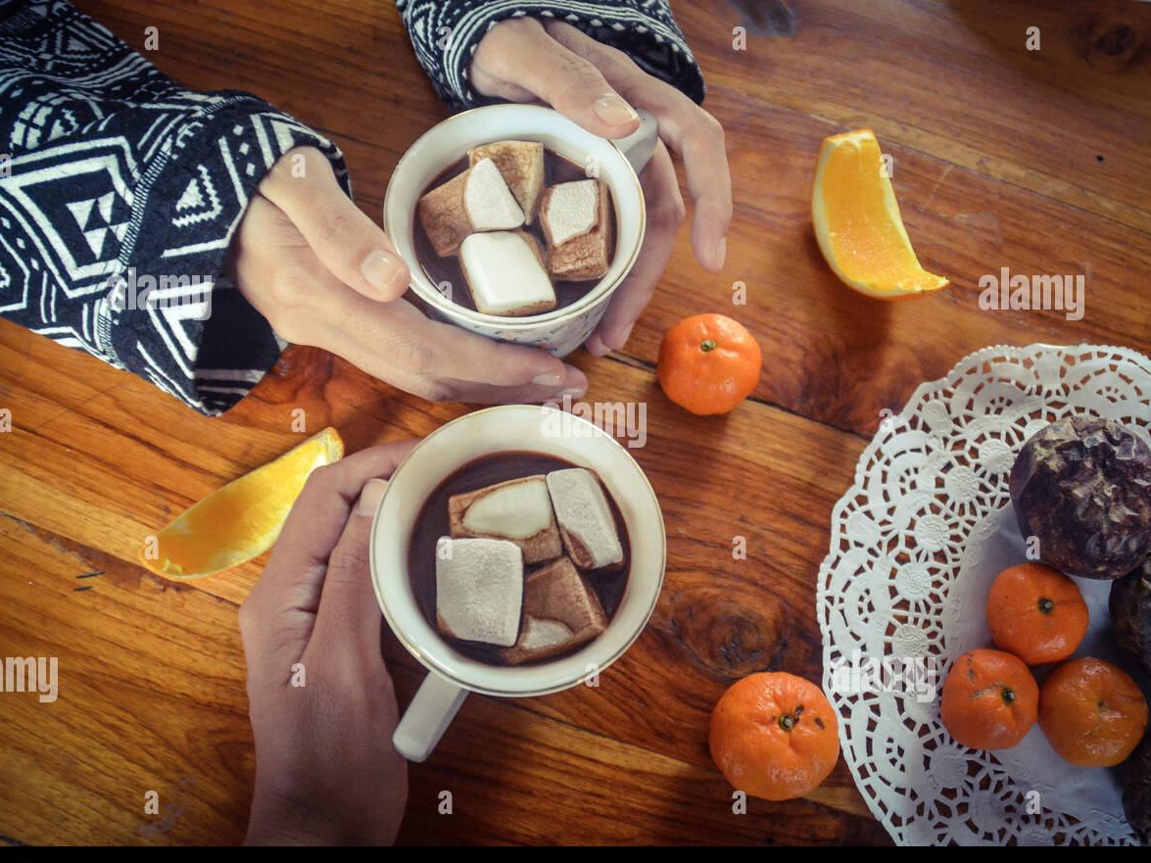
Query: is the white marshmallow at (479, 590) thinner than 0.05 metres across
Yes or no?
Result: Yes
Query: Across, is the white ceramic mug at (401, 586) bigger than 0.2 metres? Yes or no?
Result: No
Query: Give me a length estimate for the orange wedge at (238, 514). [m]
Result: Approximately 0.08 metres.
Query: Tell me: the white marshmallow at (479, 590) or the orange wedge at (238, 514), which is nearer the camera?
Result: the white marshmallow
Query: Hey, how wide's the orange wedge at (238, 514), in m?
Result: My estimate is 0.03 metres.
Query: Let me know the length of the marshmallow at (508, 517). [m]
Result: I'd guess 0.03 metres.
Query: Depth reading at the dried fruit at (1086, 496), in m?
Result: Roughly 0.31 metres from the viewpoint.
